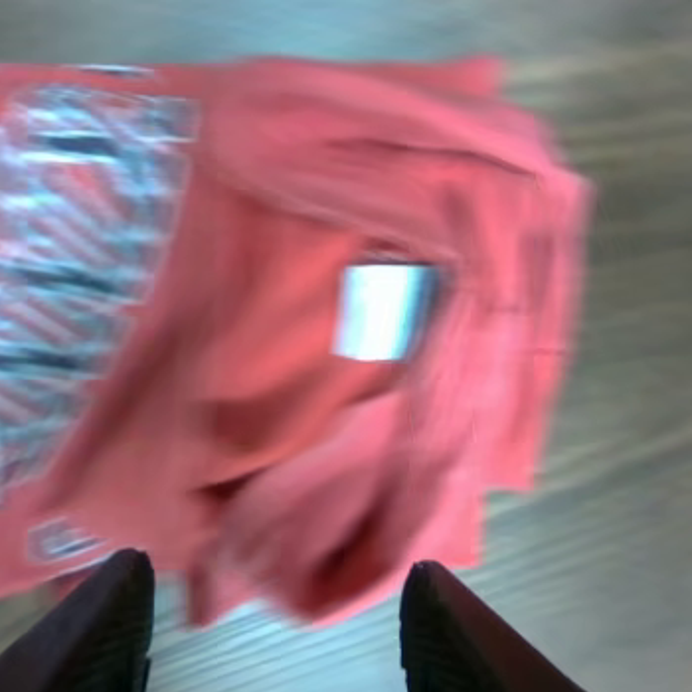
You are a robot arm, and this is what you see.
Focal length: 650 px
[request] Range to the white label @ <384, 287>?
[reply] 19.6 cm.
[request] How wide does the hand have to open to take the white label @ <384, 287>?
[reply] 2.5 cm.
